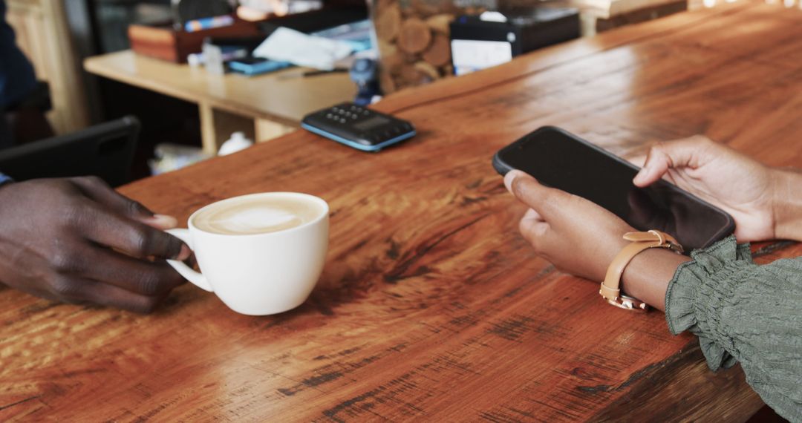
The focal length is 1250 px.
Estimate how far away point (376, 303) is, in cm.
75.5
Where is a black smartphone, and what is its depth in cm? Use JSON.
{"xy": [613, 187], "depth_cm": 84.1}
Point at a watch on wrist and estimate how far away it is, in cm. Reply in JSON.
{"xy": [624, 260], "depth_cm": 74.6}
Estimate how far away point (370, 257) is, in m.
0.812
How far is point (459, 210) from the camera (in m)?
0.880
